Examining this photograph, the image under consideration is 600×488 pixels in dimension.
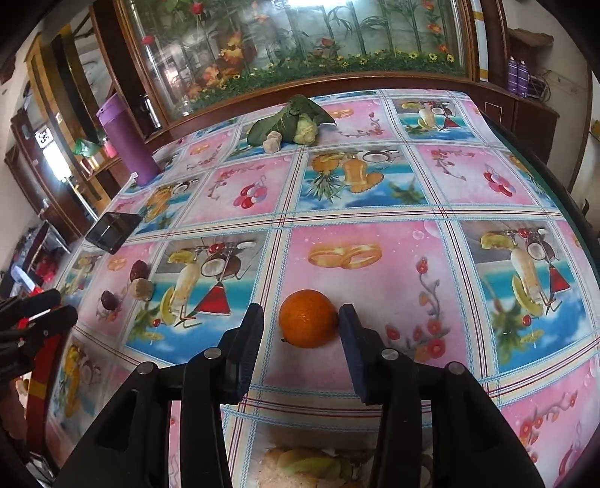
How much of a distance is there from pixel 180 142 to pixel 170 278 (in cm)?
45.3

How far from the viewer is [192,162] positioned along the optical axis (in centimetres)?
39.4

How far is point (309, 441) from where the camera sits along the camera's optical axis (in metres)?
0.092

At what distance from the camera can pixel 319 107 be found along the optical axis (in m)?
0.283

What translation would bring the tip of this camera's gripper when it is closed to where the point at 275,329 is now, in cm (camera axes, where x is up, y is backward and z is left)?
(-1.4, -1.3, 1.6)

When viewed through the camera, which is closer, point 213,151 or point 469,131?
point 469,131

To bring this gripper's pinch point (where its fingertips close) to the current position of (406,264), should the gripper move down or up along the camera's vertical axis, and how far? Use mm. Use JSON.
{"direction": "up", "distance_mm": 27}

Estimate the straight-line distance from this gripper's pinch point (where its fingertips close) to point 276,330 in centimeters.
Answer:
2.4

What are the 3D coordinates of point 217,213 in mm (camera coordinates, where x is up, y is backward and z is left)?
(42, -246, 91)

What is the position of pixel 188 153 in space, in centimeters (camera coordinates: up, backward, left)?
(21.3, -43.3, 24.1)

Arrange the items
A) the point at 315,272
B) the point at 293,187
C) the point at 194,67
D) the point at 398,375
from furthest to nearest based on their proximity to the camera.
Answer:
the point at 194,67, the point at 293,187, the point at 315,272, the point at 398,375

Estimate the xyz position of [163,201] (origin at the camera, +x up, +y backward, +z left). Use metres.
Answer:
(0.078, -0.315, 0.213)

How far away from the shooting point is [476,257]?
0.136 metres

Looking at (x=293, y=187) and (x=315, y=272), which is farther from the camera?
(x=293, y=187)

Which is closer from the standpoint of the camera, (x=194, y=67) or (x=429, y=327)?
(x=429, y=327)

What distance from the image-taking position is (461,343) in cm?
10.4

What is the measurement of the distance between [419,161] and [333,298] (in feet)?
0.642

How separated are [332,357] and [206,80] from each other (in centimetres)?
138.8

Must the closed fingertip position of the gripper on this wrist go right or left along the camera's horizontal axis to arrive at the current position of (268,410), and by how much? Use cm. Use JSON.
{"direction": "left", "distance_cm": 1.8}

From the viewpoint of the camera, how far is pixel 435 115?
0.942 feet

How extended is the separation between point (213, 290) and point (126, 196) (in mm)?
419

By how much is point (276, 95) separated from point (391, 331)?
3.838ft

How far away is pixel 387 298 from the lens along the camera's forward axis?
0.138 meters

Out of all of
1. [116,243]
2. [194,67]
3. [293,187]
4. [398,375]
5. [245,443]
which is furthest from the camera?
[194,67]

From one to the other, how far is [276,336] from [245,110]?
47.91 inches

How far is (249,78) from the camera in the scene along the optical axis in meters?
0.959

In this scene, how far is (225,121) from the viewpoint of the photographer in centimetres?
44.5
